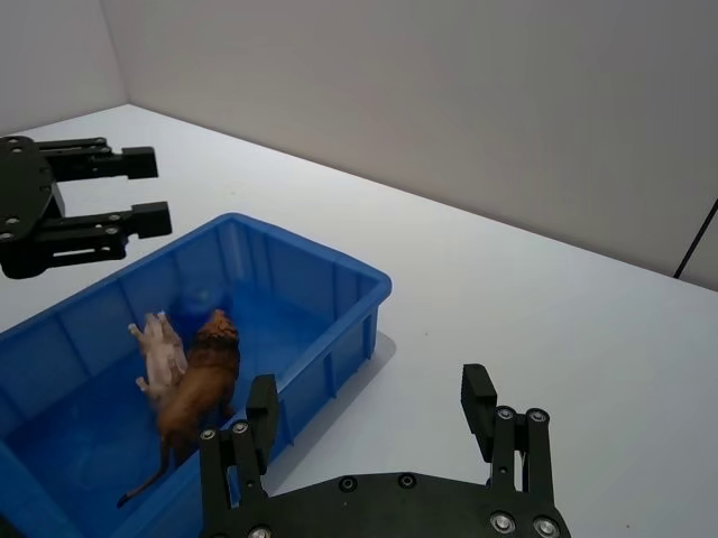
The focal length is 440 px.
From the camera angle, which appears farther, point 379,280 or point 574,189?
point 574,189

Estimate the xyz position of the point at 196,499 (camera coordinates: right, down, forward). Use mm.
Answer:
(-83, 120, 228)

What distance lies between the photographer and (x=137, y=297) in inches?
13.57

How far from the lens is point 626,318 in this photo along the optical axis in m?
0.398

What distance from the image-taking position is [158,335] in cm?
32.2

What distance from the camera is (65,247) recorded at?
213 millimetres

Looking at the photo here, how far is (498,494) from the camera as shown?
0.106 m

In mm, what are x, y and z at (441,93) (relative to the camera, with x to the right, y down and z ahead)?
(96, -200, 499)

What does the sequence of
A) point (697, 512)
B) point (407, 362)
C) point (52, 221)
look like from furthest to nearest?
1. point (407, 362)
2. point (697, 512)
3. point (52, 221)

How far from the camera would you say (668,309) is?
1.333ft

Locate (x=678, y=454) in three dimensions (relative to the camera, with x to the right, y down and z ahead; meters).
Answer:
(0.217, 0.125, 0.296)

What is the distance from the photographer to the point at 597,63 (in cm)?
40.0

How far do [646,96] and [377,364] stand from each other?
1.105 ft

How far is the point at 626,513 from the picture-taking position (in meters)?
0.266

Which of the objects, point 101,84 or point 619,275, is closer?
point 619,275

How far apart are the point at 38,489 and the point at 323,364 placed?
161mm

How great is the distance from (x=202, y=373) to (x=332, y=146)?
42.7 centimetres

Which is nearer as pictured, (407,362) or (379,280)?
(379,280)

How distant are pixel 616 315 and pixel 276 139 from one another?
51.8cm

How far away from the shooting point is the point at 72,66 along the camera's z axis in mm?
753

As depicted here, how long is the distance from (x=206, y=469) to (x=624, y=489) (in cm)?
27.2

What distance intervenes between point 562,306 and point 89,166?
1.298 feet

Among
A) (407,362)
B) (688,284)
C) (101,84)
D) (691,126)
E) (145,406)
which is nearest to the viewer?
(145,406)
